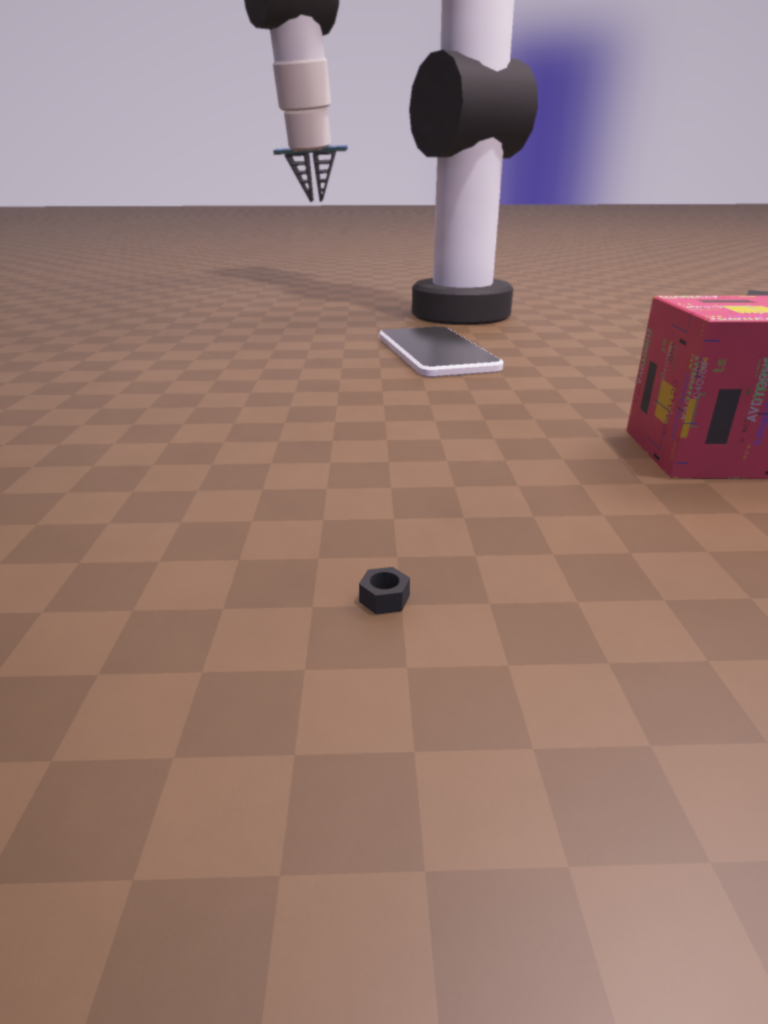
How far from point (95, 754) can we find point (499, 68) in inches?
25.28

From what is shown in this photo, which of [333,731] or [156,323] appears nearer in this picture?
[333,731]

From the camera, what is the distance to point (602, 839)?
0.453 feet

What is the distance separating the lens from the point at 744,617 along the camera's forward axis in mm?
208

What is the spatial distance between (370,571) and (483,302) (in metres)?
0.485

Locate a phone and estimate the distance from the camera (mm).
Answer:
(440, 352), 502 mm

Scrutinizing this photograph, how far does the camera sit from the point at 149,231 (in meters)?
1.918

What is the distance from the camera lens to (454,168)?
0.592 meters

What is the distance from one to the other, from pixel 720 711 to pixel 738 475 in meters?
0.173

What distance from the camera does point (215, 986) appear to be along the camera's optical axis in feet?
0.370

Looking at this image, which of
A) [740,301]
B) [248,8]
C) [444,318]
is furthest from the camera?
[248,8]

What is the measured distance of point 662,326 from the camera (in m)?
0.315

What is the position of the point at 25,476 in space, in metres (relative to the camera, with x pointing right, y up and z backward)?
(-0.184, 0.018, -0.310)

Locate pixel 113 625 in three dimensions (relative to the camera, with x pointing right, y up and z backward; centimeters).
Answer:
(-9.2, -3.9, -20.5)

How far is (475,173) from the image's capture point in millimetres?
589

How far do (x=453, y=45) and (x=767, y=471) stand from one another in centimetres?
49.0

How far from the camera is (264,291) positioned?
84.2 centimetres
